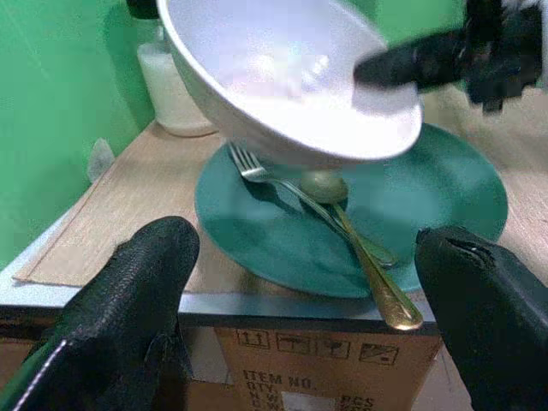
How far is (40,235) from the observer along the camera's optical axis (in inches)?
11.52

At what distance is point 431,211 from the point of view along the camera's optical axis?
0.259 metres

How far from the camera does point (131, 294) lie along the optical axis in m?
0.065

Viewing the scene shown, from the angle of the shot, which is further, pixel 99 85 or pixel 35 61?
pixel 99 85

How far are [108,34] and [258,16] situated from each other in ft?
0.655

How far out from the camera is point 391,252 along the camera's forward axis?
236mm

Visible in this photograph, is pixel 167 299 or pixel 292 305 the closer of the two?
pixel 167 299

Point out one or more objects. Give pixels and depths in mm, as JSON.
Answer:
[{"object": "beige placemat", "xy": [136, 196], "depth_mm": 322}, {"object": "spoon", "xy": [365, 262], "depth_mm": 209}, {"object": "fork", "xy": [282, 184], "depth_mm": 287}]

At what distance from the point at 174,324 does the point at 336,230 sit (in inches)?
7.06

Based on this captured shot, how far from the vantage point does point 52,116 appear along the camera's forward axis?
0.298 meters

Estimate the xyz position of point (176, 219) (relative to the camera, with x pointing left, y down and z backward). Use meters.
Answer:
(0.027, 0.004, -0.093)

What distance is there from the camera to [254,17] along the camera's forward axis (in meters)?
0.239

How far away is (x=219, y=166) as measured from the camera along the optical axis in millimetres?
295

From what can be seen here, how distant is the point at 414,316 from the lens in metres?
0.169

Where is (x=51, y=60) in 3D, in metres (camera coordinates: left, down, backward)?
(0.192, -0.124, -0.295)

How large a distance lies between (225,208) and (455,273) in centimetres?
19.9

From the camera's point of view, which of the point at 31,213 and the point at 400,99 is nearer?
the point at 400,99

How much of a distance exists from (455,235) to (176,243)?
6.9 cm
